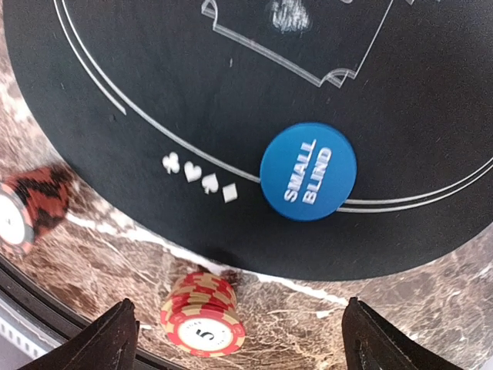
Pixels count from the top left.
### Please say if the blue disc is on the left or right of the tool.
right

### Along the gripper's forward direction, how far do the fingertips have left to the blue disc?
5.4 cm

